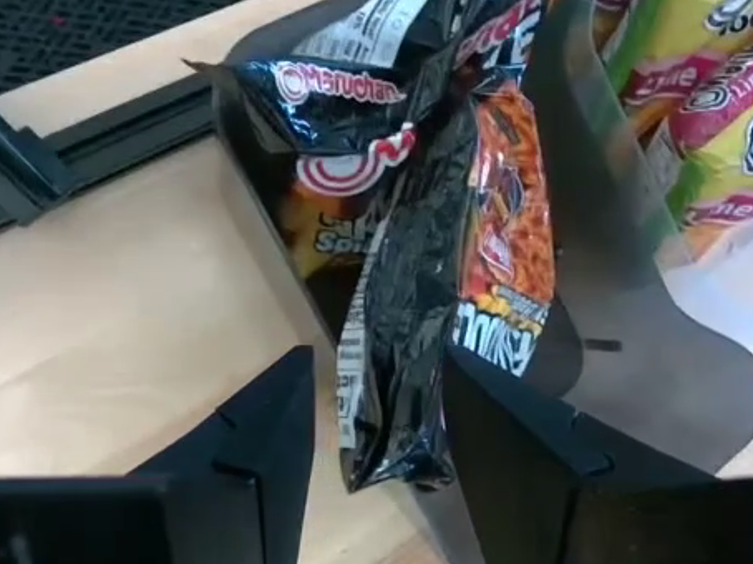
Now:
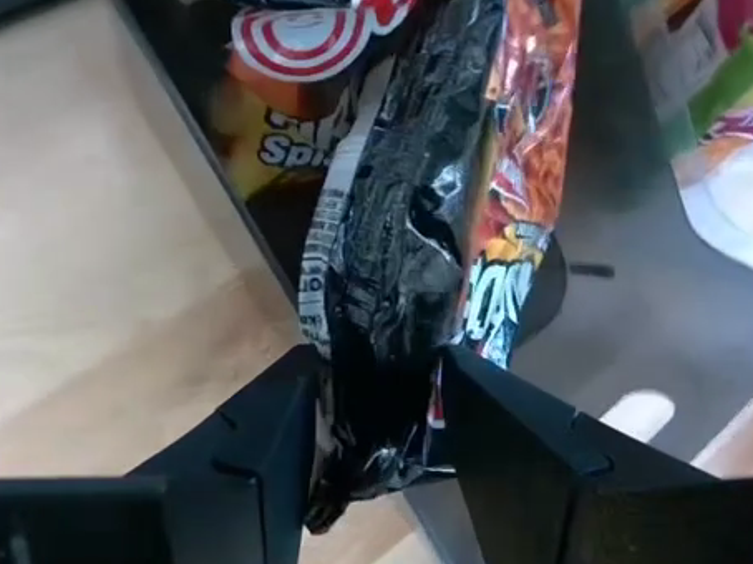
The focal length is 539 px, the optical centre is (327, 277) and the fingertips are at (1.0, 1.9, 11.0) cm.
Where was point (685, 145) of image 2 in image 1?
[669, 231]
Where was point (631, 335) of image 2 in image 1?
[639, 404]
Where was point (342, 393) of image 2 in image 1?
[367, 411]
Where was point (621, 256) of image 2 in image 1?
[626, 332]
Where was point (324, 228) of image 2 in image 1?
[358, 295]
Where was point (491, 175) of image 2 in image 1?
[476, 241]
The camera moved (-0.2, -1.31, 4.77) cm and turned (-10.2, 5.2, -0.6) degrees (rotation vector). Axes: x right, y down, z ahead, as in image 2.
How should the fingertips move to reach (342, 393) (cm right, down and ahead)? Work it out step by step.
Match in image 1: (367, 411)
Lens distortion: small
Without the rotation = (367, 411) rotated by (10.2, -5.2, 0.6) degrees = (317, 312)
Disparity in y = 312 − 393 = -81 px
Pixels from centre = 312 − 277 = 35 px
Depth = (focal length × move down − pixels from centre × move ahead) / disparity = (539 × (-1.31) − 35 × 4.77) / (-81) = (-706.09 − 166.95) / (-81) = -873.04 / (-81) = 10.8 cm
Right of the camera = (x − centre x) × depth / focal length = (342 − 327) × 10.8 / 539 = 0.3 cm
Down from the camera = (y − centre y) × depth / focal length = (393 − 277) × 10.8 / 539 = 2.3 cm
From the fingertips = (right, down, depth) − fingertips = (0.3, 2.3, 10.8) − (1.0, 1.9, 11.0) = (-0.7, 0.4, -0.2) cm
Between the fingers? yes
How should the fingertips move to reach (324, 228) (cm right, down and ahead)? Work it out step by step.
Match in image 1: (358, 295)
Lens distortion: small
Without the rotation = (358, 295) rotated by (10.2, -5.2, 0.6) degrees = (309, 199)
Disparity in y = 199 − 228 = -29 px
Pixels from centre = 199 − 277 = -78 px
Depth = (focal length × move down − pixels from centre × move ahead) / disparity = (539 × (-1.31) − (-78) × 4.77) / (-29) = (-706.09 − (-372.06)) / (-29) = -334.03 / (-29) = 11.5 cm
Right of the camera = (x − centre x) × depth / focal length = (324 − 327) × 11.5 / 539 = -0.1 cm
Down from the camera = (y − centre y) × depth / focal length = (228 − 277) × 11.5 / 539 = -1.0 cm
From the fingertips = (right, down, depth) − fingertips = (-0.1, -1.0, 11.5) − (1.0, 1.9, 11.0) = (-1.1, -2.9, 0.5) cm
Between the fingers? no
